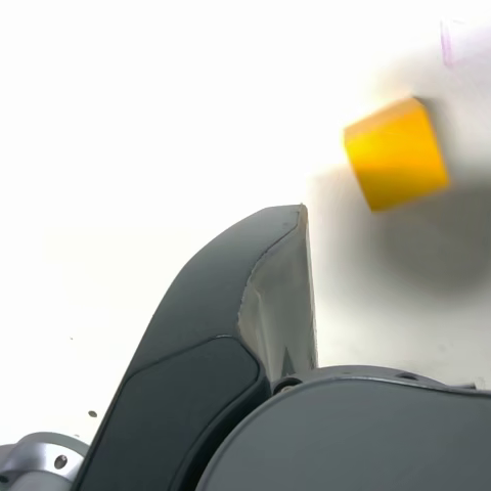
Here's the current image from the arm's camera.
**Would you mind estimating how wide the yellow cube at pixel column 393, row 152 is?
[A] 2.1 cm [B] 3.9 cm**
[B]

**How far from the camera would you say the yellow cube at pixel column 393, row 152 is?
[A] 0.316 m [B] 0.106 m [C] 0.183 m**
[C]

